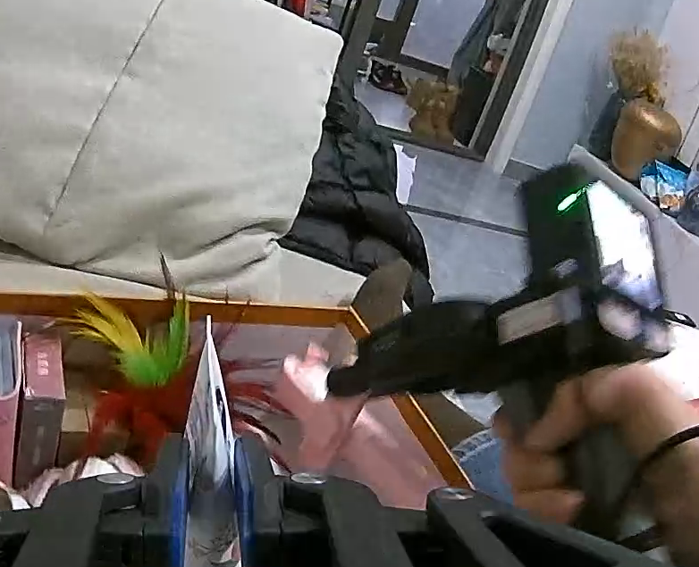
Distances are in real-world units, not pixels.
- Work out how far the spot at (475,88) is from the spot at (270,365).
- 3.0 m
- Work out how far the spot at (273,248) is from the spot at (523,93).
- 2.5 m
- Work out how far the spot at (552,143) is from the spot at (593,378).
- 2.9 m
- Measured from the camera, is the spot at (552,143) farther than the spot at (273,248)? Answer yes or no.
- Yes
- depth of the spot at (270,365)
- 0.4 m
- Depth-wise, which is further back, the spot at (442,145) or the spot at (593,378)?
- The spot at (442,145)
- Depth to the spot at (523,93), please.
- 2.8 m
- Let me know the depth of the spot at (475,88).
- 3.2 m
